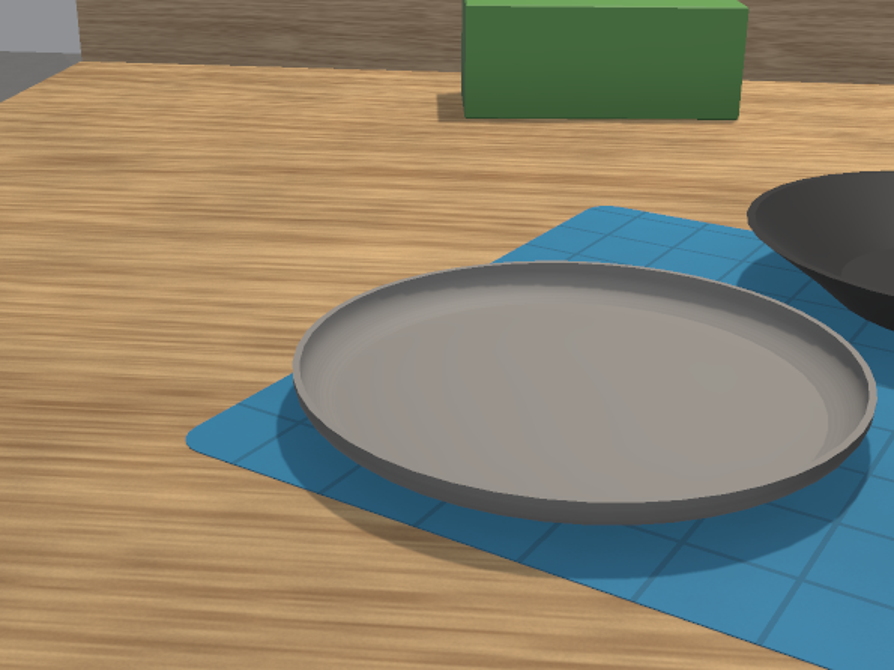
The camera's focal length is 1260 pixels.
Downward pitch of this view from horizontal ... 23 deg
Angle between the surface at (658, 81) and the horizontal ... 90 deg
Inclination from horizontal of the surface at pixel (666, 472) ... 0 deg
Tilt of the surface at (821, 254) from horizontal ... 27 deg
